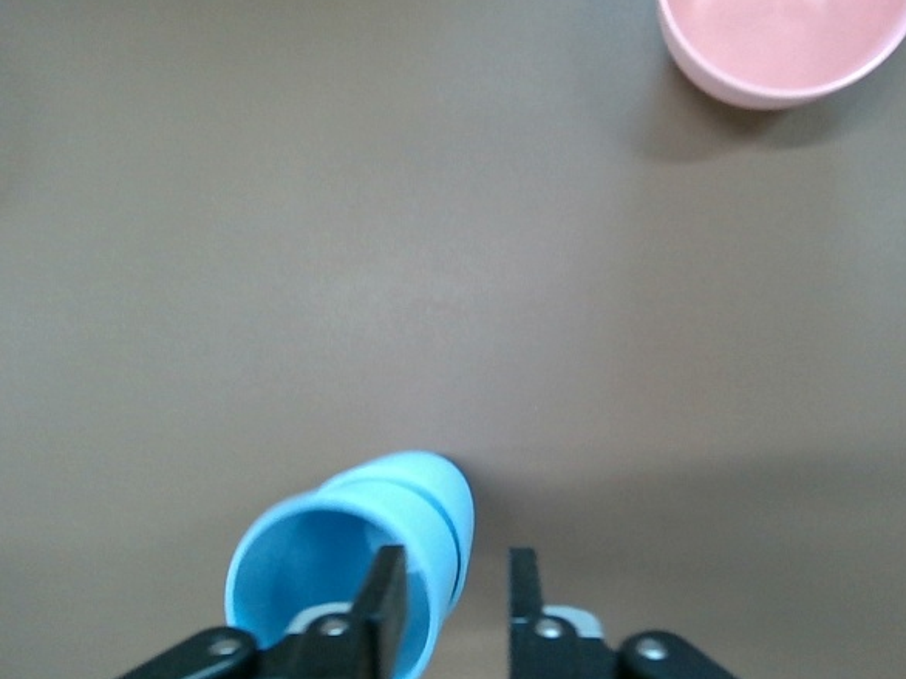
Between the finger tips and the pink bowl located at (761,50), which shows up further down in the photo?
In the photo, the finger tips appear further down.
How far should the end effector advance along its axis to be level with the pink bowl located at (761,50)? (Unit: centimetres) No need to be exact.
21 cm forward.
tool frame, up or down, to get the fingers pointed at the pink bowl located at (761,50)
In the tool frame, pointing straight at the pink bowl located at (761,50) requires the gripper to move up.
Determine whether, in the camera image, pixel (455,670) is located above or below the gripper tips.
Pixel (455,670) appears below the gripper tips in the camera image.
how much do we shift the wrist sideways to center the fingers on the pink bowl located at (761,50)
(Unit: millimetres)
Roughly 167 mm to the right for the pink bowl located at (761,50).
